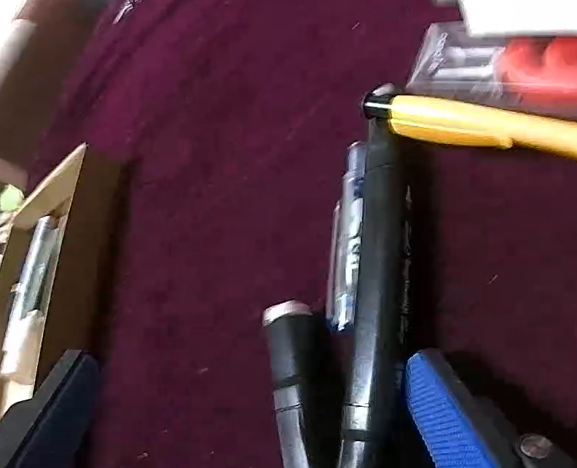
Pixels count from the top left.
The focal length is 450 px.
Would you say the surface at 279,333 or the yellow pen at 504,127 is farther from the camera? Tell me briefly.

The surface at 279,333 is the farther one.

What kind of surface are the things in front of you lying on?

They are lying on a dark purple or maroon surface.

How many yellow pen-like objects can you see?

One.

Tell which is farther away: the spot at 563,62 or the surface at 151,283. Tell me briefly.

Farther: the surface at 151,283

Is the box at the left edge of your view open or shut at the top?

The box is open at the top, with things visible inside it.

